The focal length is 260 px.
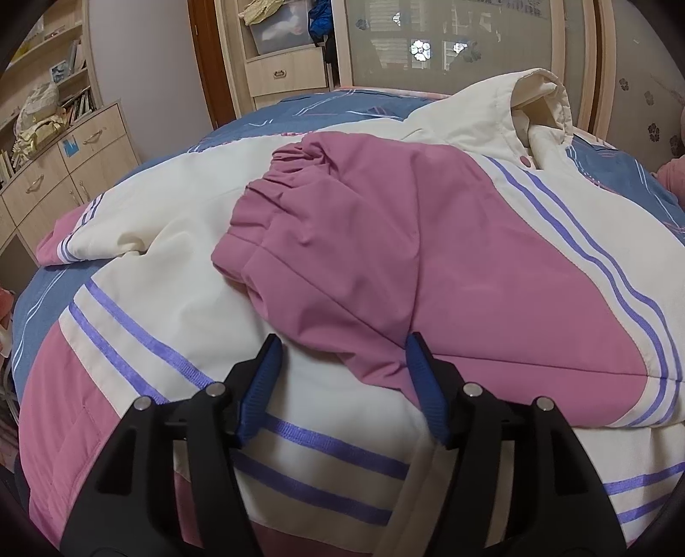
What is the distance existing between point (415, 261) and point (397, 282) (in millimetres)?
14

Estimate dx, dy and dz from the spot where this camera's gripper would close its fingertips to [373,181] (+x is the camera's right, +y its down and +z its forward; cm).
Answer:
(1.7, -8.3, 0.3)

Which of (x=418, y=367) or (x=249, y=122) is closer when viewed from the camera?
(x=418, y=367)

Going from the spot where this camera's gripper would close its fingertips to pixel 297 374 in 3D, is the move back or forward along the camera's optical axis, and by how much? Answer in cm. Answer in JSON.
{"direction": "back", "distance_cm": 3.0}

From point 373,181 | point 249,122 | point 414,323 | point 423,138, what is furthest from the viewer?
point 249,122

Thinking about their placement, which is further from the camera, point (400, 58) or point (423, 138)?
point (400, 58)

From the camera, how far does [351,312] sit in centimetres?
10.4

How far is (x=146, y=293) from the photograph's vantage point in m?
0.126

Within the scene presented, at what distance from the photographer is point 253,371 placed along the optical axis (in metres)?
0.084

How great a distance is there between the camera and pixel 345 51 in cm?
73.5

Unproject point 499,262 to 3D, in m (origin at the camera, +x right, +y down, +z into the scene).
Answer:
(0.080, -0.005, 0.117)

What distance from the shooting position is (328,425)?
8.6 centimetres

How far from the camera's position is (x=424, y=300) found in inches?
4.42

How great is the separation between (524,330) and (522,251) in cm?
4.6

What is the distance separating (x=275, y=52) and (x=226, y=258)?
4.188ft

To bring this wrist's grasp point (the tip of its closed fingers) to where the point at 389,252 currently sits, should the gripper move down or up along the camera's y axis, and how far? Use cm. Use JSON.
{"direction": "up", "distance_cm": 4.4}

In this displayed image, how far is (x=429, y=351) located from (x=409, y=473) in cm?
4.9

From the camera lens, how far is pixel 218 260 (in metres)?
0.120

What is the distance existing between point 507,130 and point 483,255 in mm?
205

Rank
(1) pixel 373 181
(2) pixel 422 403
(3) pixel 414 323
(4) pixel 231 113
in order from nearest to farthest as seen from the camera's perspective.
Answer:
(2) pixel 422 403 < (3) pixel 414 323 < (1) pixel 373 181 < (4) pixel 231 113

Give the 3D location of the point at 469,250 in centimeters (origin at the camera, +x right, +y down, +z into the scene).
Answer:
(6.5, -1.1, 12.2)

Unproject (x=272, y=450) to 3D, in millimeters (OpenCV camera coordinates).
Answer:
(-26, 65, 77)

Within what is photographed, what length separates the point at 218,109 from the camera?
67.30 inches

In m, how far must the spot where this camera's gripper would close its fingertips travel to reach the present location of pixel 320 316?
0.033

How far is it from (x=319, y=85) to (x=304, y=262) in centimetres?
115.4

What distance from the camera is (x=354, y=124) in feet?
0.825

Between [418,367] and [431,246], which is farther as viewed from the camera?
[431,246]
